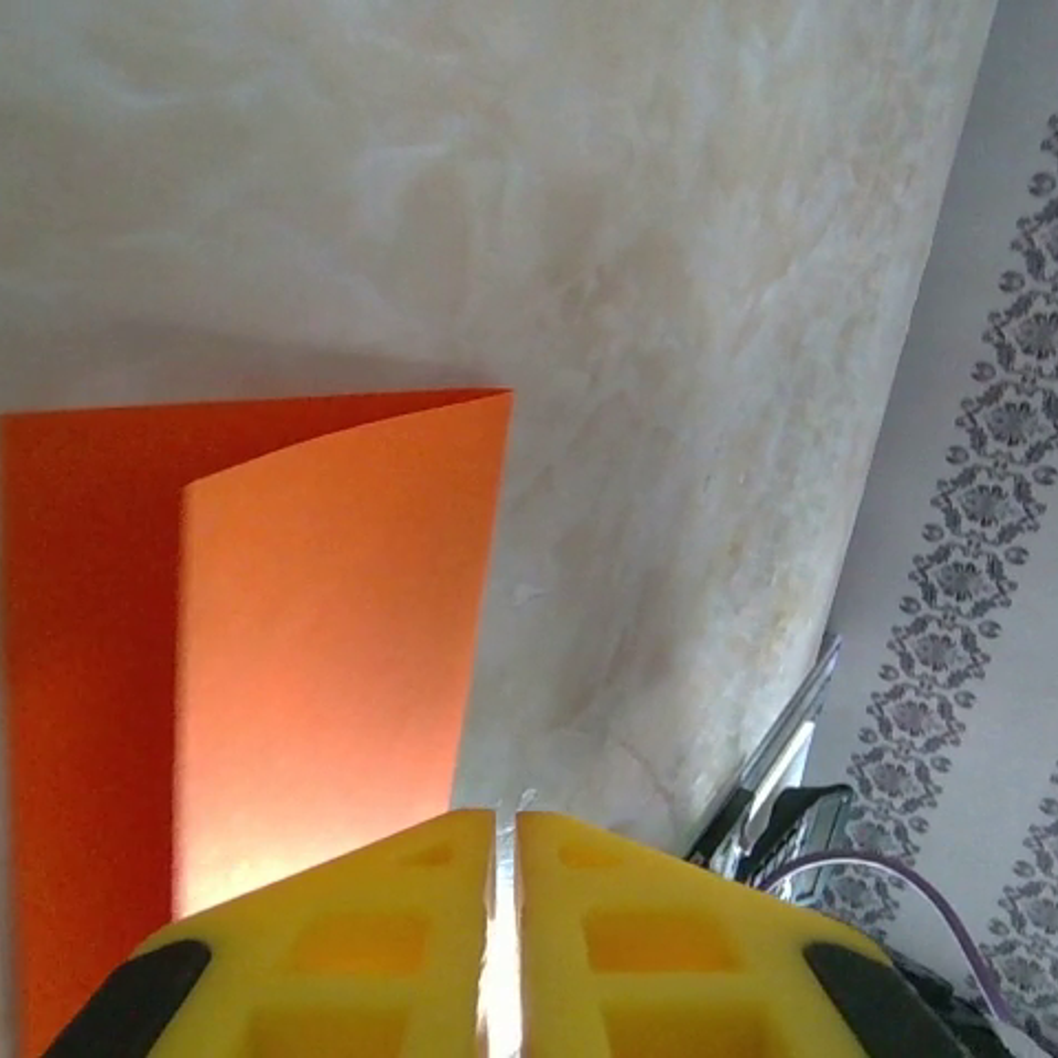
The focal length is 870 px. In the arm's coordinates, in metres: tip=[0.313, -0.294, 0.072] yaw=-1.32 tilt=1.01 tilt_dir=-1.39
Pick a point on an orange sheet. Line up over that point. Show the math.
Orange sheet: pixel (281, 552)
Going straight down, the gripper lands at: (202, 695)
Offset right in the picture ≈ 0.017 m
Offset up in the picture ≈ 0.014 m
Picture right, in the arm's axes = (cos(yaw), sin(yaw)) = (cos(-1.32), sin(-1.32)) = (0.248, -0.969)
Picture up, in the arm's axes = (-sin(yaw), cos(yaw)) = (0.969, 0.248)
Move = offset right × picture right + offset up × picture up = 0.017 × (0.248, -0.969) + 0.014 × (0.969, 0.248) = (0.018, -0.013) m
New position = tip + move = (0.313, -0.294) + (0.018, -0.013) = (0.331, -0.307) m
Length of the move = √(0.018² + (-0.013)²) = 0.022 m
Lined up before moving (within 0.02 m)? 0.022 ≥ 0.02, so no
